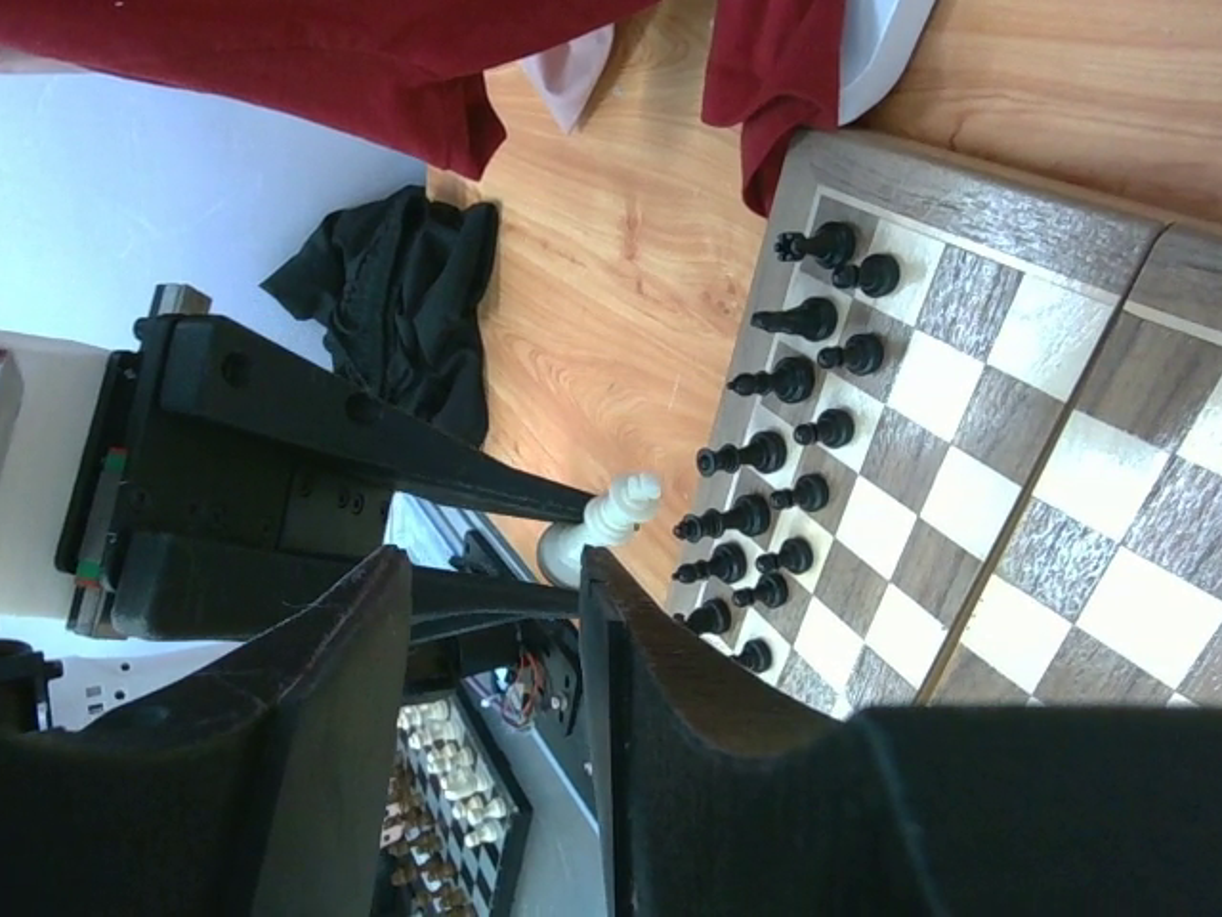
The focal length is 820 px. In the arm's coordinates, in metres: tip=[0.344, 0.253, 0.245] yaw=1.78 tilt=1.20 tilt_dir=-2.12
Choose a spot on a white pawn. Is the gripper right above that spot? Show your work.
White pawn: pixel (627, 507)
Spot straight below the gripper: (1095, 467)
Error right in the picture ~ -0.027 m
Error up in the picture ~ -0.001 m
Picture right, in the arm's axes = (cos(yaw), sin(yaw)) = (cos(1.78), sin(1.78)) = (-0.208, 0.978)
Picture up, in the arm's axes = (-sin(yaw), cos(yaw)) = (-0.978, -0.208)
Move = error right * picture right + error up * picture up = -0.027 * (-0.208, 0.978) + (-0.001) * (-0.978, -0.208) = (0.007, -0.026) m
Target = tip + move = (0.344, 0.253) + (0.007, -0.026) = (0.351, 0.227) m
Distance to move = sqrt(0.007**2 + (-0.026)**2) = 0.027 m
Lined up (within 0.02 m)? 0.027 >= 0.02, so no
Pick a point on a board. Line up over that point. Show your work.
Board: pixel (1020, 253)
Spot straight below the gripper: (1095, 467)
Error right in the picture ~ -0.027 m
Error up in the picture ~ 0.063 m
Picture right, in the arm's axes = (cos(yaw), sin(yaw)) = (cos(1.78), sin(1.78)) = (-0.208, 0.978)
Picture up, in the arm's axes = (-sin(yaw), cos(yaw)) = (-0.978, -0.208)
Move = error right * picture right + error up * picture up = -0.027 * (-0.208, 0.978) + 0.063 * (-0.978, -0.208) = (-0.056, -0.040) m
Target = tip + move = (0.344, 0.253) + (-0.056, -0.040) = (0.288, 0.213) m
Distance to move = sqrt((-0.056)**2 + (-0.040)**2) = 0.069 m
Lined up before the move (within 0.02 m)? 0.069 >= 0.02, so no
